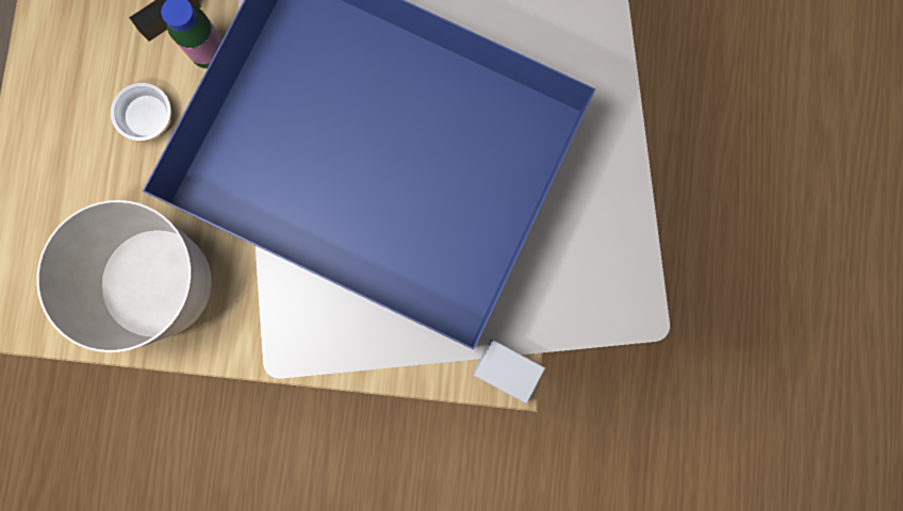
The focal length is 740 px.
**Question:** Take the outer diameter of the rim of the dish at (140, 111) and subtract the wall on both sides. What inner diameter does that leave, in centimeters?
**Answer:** around 6 centimetres

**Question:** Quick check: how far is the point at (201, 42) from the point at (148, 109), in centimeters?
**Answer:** around 11 centimetres

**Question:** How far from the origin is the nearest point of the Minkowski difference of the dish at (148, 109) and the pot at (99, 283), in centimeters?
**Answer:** around 9 centimetres

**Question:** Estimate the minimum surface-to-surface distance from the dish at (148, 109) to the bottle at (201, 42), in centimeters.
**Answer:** around 5 centimetres

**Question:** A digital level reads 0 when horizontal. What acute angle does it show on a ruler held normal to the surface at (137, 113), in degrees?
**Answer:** around 90°

